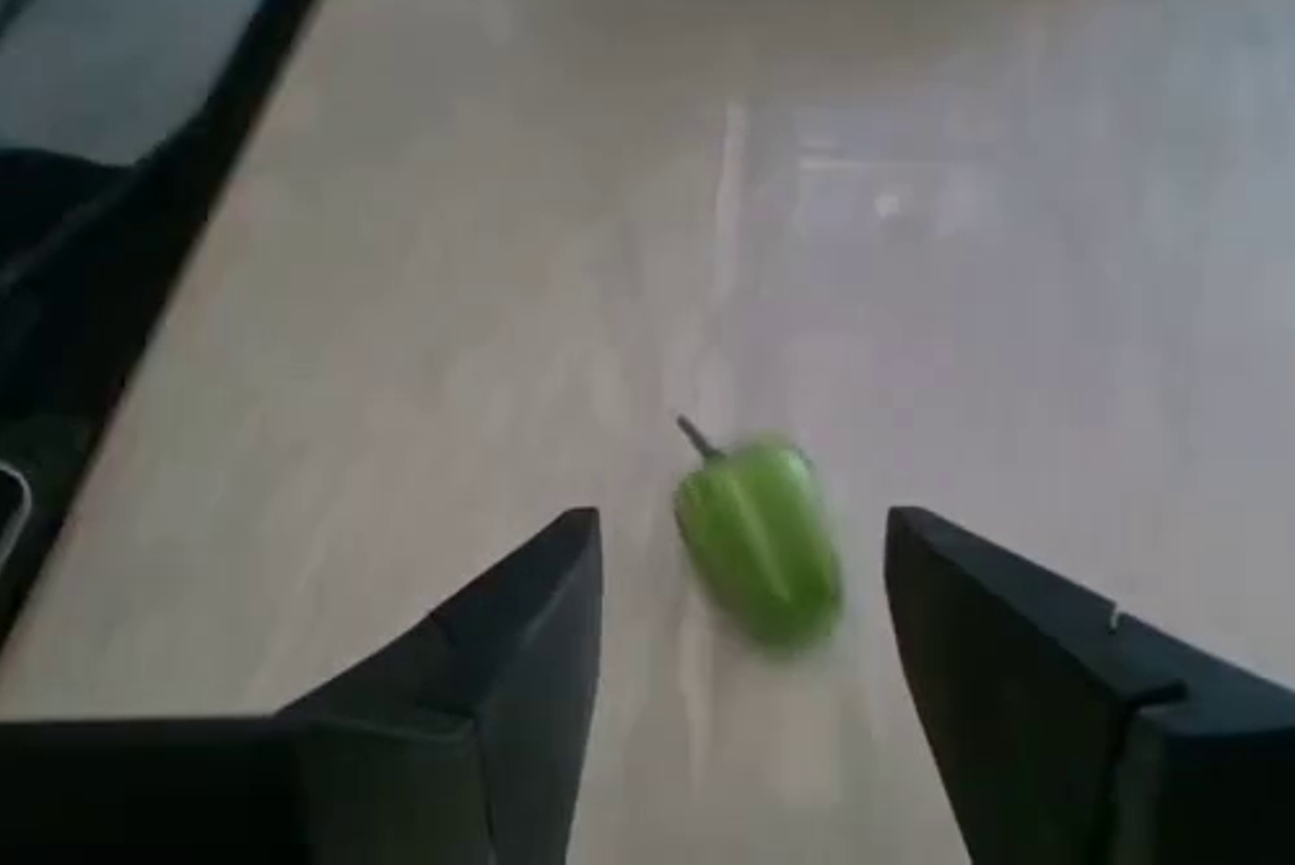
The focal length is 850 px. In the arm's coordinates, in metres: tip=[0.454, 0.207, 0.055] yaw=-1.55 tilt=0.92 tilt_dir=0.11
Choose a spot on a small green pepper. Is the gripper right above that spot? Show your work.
Small green pepper: at (761, 536)
Where the gripper would land: (771, 644)
Gap right in the image ≈ -0.001 m
Gap up in the image ≈ 0.014 m
Image right, in the arm's axes = (cos(yaw), sin(yaw)) = (cos(-1.55), sin(-1.55)) = (0.021, -1.000)
Image up, in the arm's axes = (-sin(yaw), cos(yaw)) = (1.000, 0.021)
Move = gap right * image right + gap up * image up = -0.001 * (0.021, -1.000) + 0.014 * (1.000, 0.021) = (0.014, 0.001) m
Target = tip + move = (0.454, 0.207) + (0.014, 0.001) = (0.468, 0.208) m
Length of the move = sqrt(0.014^2 + 0.001^2) = 0.014 m
Lined up (within 0.02 m)? 0.014 < 0.02, so yes
